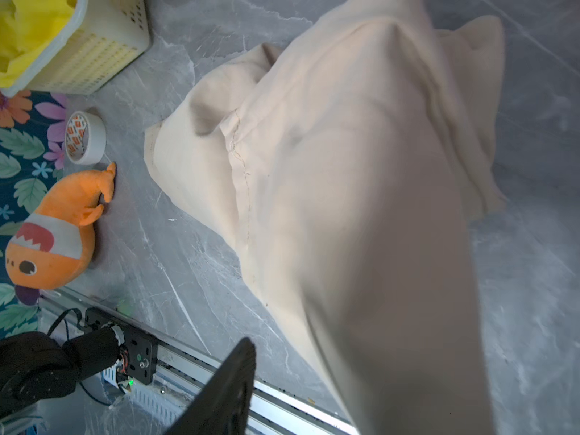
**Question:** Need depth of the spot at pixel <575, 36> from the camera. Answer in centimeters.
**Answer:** About 16.0 centimetres.

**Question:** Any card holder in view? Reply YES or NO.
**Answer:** NO

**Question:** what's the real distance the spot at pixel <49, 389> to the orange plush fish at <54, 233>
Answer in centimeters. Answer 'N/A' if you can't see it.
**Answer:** Best guess: 21.7 centimetres.

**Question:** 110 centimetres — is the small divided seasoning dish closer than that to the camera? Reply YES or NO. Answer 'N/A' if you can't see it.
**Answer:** N/A

